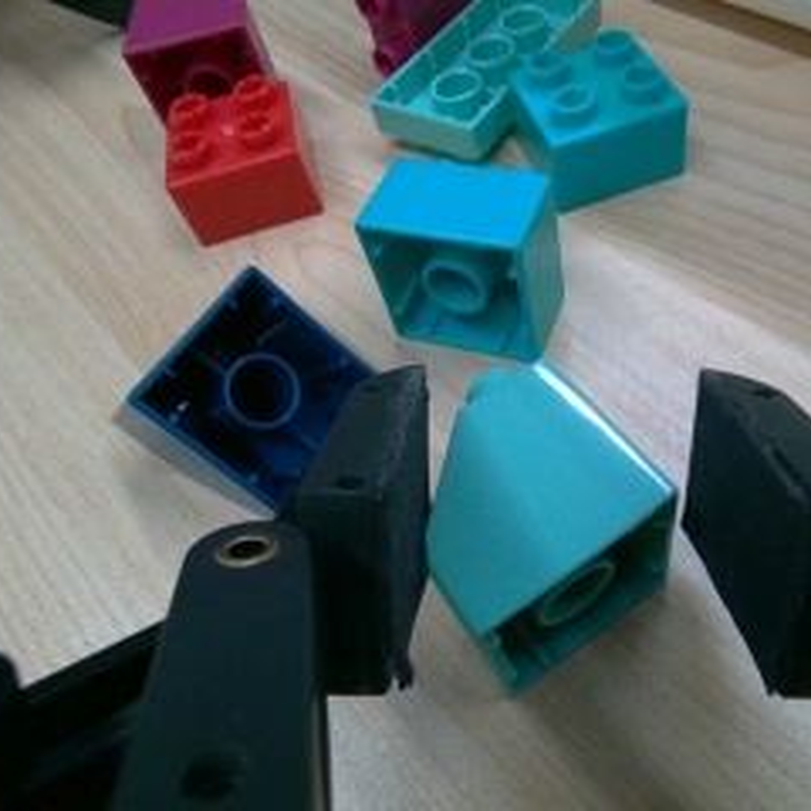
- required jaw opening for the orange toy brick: 32mm
